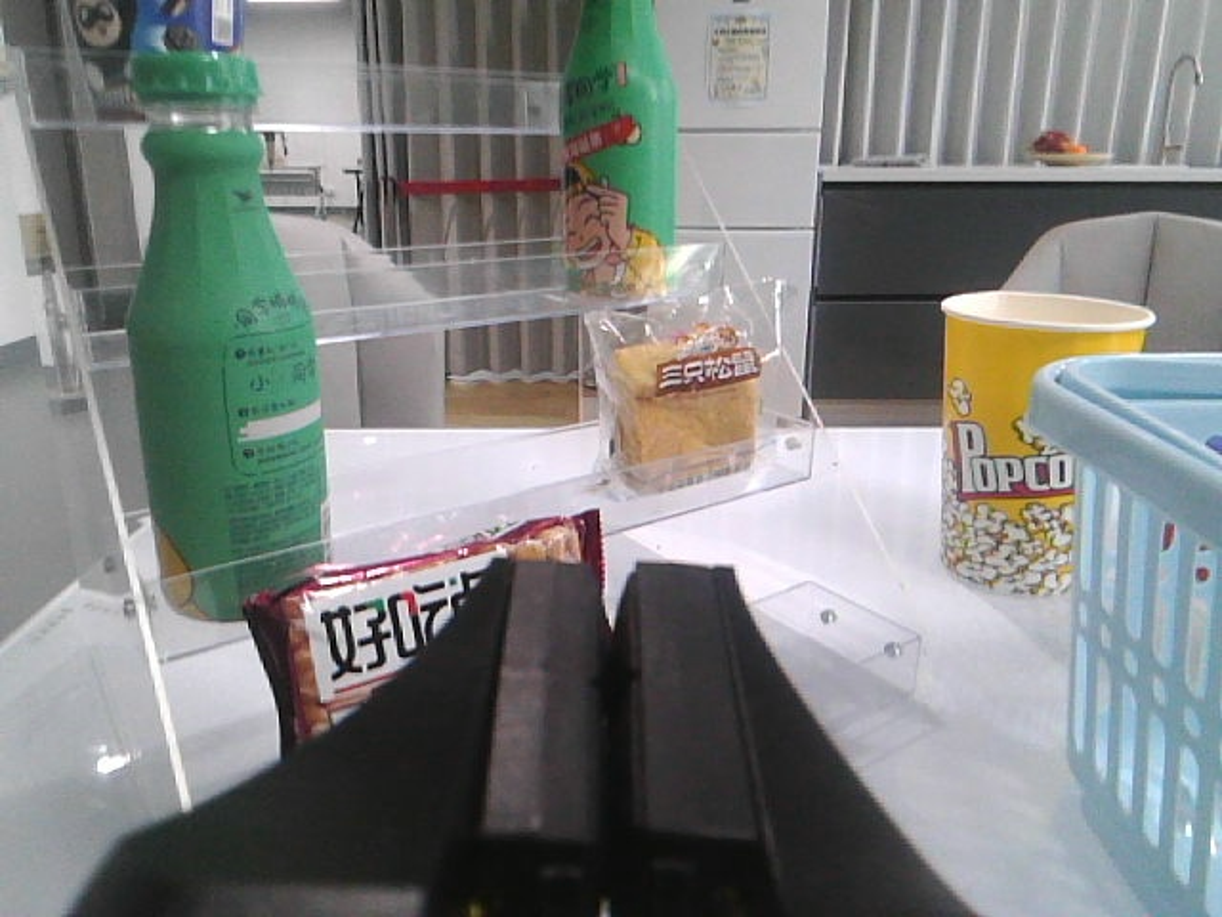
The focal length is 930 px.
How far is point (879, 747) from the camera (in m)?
0.45
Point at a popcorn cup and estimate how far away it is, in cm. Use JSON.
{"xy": [1007, 482], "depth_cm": 57.7}
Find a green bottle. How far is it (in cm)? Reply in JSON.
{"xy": [222, 344], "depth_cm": 33.2}
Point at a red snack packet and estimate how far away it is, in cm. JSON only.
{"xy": [333, 635], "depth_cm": 32.7}
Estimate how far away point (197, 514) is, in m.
0.35
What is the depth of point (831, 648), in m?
0.54
